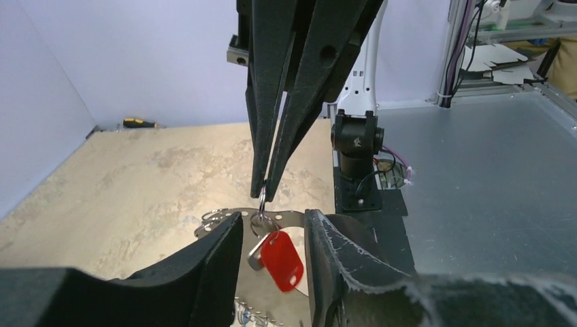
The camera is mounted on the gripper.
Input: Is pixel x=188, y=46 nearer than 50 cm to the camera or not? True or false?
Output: false
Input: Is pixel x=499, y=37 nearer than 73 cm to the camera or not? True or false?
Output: false
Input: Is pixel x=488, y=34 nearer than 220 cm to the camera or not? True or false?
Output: true
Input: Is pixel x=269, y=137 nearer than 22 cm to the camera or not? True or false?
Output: true
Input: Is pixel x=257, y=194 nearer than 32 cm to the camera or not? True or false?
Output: true
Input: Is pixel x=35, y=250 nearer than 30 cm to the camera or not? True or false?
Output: false
